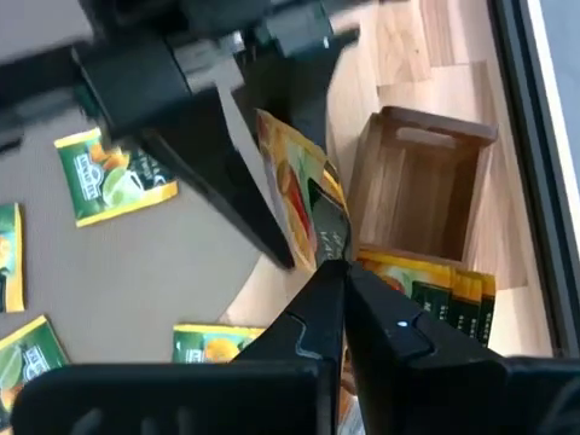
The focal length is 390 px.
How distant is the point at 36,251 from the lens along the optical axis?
28.9 cm

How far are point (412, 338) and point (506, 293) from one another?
0.835 ft

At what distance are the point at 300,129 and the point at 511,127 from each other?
0.738ft

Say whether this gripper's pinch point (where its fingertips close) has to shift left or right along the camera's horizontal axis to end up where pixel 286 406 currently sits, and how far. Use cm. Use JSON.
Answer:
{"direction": "left", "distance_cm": 1.7}

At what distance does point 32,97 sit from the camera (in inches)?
3.98

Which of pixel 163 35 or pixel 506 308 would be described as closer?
pixel 163 35

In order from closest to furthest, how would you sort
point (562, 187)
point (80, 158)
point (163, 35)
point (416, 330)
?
point (416, 330), point (163, 35), point (562, 187), point (80, 158)

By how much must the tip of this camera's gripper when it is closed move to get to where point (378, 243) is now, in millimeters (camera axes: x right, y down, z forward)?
(48, 0, 174)

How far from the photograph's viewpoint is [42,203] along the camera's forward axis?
29.2cm

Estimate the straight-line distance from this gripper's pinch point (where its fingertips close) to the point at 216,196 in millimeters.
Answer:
50

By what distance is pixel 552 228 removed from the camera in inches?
10.35

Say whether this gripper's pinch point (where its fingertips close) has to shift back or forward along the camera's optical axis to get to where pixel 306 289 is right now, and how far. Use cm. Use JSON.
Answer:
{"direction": "back", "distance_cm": 2.2}

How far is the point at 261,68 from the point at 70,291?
23.0 centimetres

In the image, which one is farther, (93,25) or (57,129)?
(57,129)

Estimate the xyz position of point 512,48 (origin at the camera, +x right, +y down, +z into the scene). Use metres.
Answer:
(0.164, -0.123, 0.277)

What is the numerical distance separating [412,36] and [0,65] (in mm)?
277

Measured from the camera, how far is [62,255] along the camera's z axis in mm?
288

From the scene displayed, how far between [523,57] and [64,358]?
39.2cm

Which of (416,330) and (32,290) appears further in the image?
(32,290)

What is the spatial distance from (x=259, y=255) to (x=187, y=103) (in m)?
0.185

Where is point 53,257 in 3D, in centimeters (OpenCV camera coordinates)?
(-16.7, 2.9, 28.8)

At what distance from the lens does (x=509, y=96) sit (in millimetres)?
286

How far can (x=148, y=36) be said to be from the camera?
0.105 metres

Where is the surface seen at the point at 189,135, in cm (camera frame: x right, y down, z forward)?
(-2.8, -2.3, 11.3)

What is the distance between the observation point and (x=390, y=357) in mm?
66

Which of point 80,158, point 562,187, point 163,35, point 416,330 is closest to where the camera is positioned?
point 416,330

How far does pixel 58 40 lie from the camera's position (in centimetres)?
30.3
